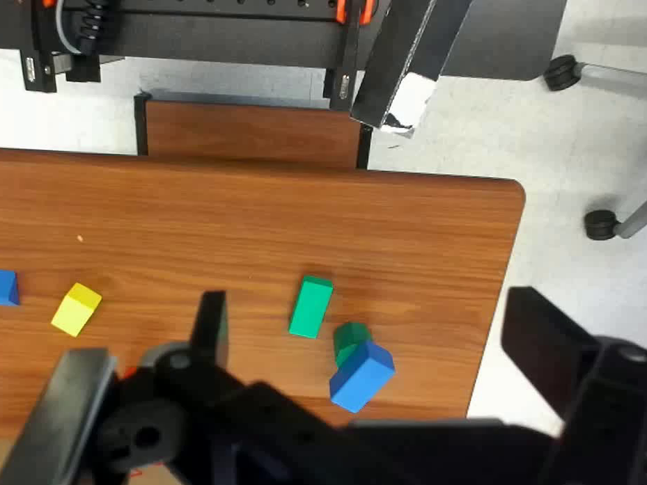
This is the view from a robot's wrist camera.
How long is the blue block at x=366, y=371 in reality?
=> About 6.9 cm.
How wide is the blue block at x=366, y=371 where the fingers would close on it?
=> Somewhere near 3.9 cm.
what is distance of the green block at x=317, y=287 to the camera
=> About 48.6 cm from the camera.
